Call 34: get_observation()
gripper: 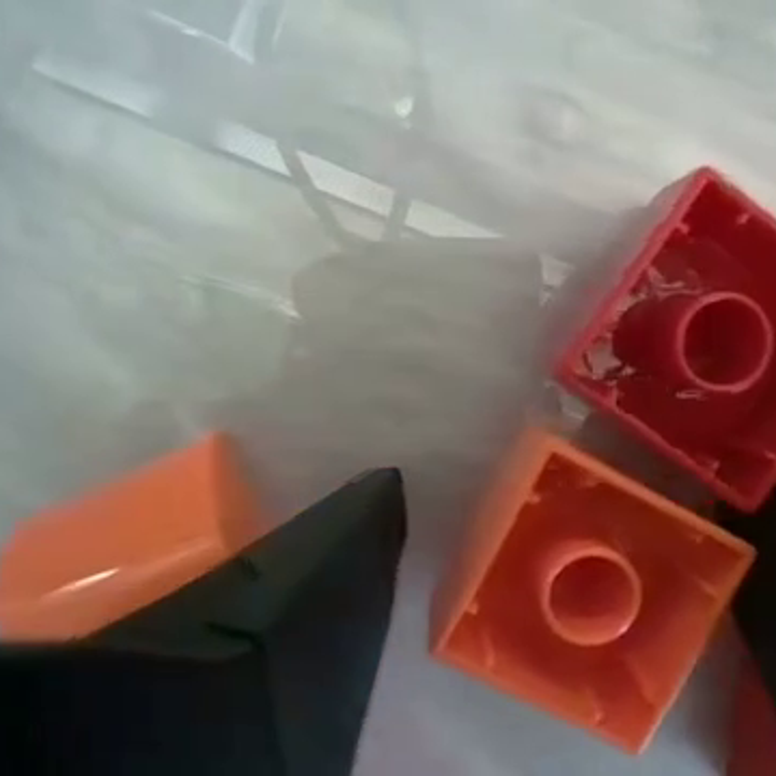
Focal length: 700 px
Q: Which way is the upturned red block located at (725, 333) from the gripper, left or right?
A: right
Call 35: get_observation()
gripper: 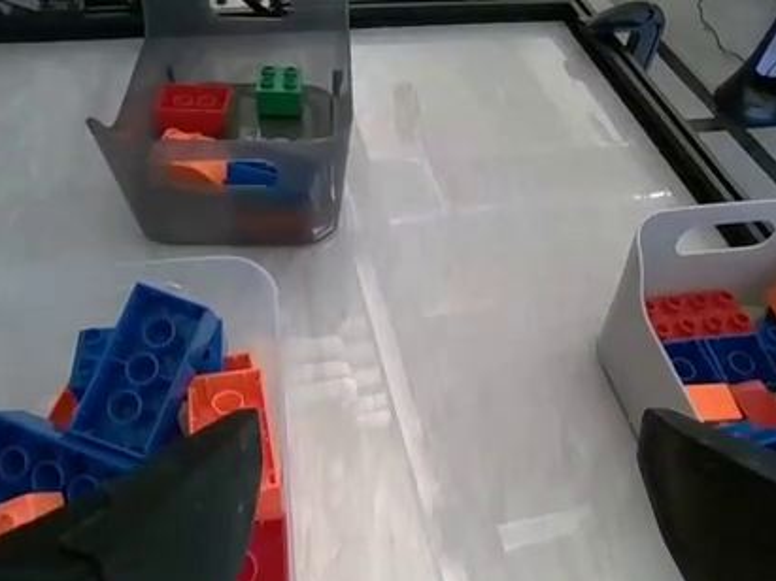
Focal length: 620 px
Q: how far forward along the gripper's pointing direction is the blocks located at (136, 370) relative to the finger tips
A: 5.1 inches
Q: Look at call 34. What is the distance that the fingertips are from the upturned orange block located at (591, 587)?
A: 0.9 inches
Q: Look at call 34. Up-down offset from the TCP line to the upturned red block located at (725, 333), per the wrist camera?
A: up 1.2 inches
